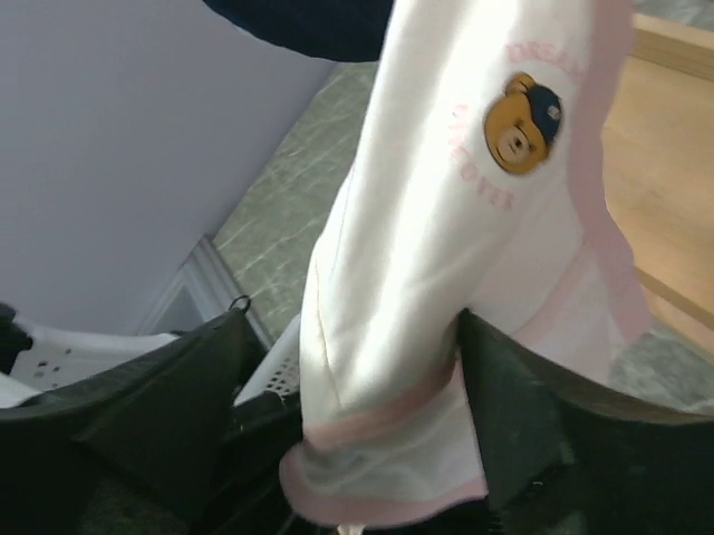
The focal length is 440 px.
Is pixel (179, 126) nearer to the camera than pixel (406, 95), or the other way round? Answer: Pixel (406, 95)
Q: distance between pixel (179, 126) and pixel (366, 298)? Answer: 68.9 cm
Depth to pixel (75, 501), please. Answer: 6.5 cm
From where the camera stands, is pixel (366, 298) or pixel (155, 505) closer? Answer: Pixel (155, 505)
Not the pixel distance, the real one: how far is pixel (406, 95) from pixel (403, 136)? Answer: 1.0 cm
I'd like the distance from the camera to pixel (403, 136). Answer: 11.3 cm
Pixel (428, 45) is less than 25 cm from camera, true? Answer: Yes
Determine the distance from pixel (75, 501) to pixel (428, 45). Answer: 11.9 cm
